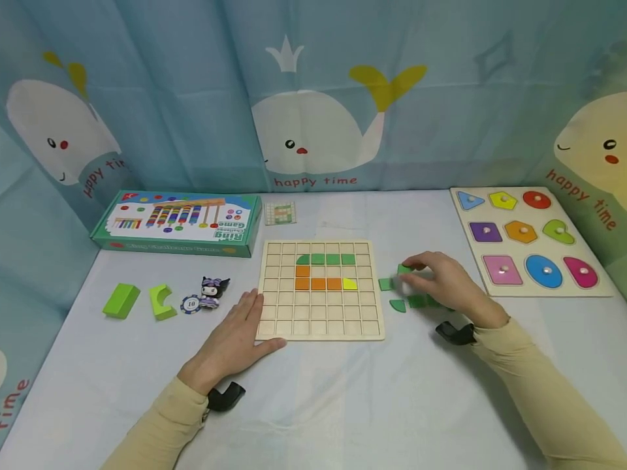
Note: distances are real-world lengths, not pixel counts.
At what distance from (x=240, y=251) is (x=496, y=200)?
22.85 inches

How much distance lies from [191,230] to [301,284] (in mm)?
248

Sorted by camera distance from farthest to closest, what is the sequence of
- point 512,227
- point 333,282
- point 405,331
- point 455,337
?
1. point 512,227
2. point 333,282
3. point 405,331
4. point 455,337

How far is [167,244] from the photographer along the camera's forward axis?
0.61 metres

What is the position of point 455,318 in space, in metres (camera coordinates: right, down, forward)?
(0.226, 0.149, 0.498)

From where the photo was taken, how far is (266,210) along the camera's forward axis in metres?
0.70

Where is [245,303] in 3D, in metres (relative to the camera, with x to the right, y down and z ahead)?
(-0.121, 0.134, 0.546)

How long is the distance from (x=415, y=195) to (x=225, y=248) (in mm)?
453

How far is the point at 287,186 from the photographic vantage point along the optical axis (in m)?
0.71

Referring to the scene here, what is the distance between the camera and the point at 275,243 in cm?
64.4

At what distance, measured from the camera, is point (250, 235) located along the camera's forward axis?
2.041ft

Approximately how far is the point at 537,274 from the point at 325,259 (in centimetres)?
39.8

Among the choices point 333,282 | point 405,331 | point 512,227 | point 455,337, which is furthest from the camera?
point 512,227

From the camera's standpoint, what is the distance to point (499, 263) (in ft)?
1.98

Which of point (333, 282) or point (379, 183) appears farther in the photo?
point (379, 183)

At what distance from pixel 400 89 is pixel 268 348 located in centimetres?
51.2

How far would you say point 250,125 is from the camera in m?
0.54

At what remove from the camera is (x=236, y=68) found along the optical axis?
45.9 cm

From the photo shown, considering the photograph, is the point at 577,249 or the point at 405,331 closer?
the point at 405,331

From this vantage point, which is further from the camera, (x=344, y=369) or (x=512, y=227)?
(x=512, y=227)

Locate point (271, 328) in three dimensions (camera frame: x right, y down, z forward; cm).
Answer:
(-7.3, 18.0, 53.5)

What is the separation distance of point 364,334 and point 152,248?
44.6cm

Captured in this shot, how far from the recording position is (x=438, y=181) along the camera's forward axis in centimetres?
71.7
